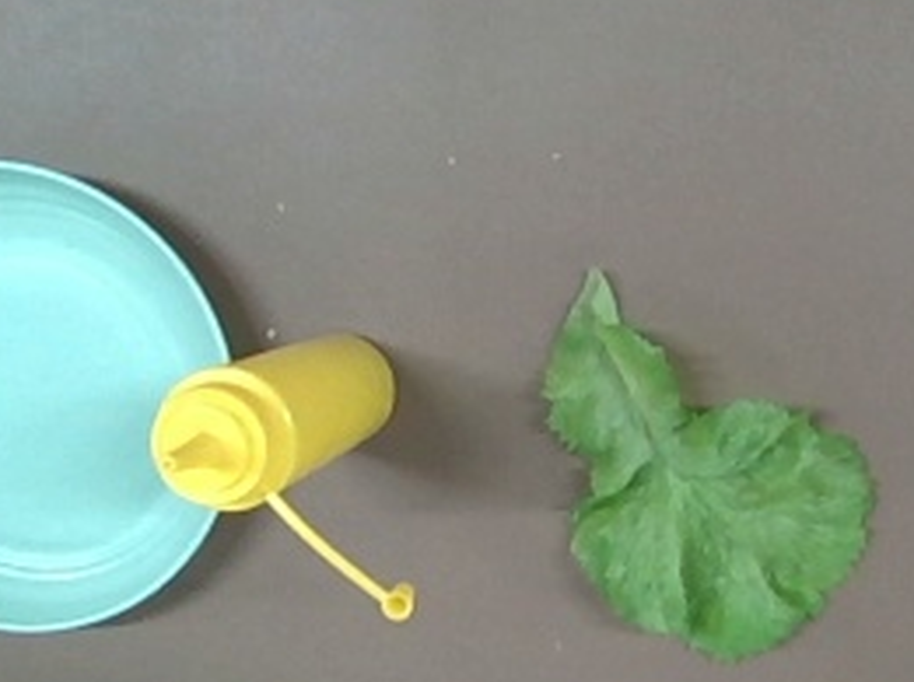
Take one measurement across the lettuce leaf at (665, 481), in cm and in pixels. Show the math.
Physical size ~ 14.4 cm
Opposite edges: (545, 401), (830, 591)
Size in pixels = sqrt((830 - 545)**2 + (591 - 401)**2) = 343 px
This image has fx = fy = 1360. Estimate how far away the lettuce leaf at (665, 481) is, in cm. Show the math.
Depth = focal length * physical size / size in pixels = 1360 * 14.4 / 343 = 57.1 cm
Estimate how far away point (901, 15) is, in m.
0.53
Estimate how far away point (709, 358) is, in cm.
56.2
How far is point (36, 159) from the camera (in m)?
0.57
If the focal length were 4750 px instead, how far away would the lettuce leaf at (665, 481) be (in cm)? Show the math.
Depth = focal length * physical size / size in pixels = 4750 * 14.4 / 343 = 199.4 cm
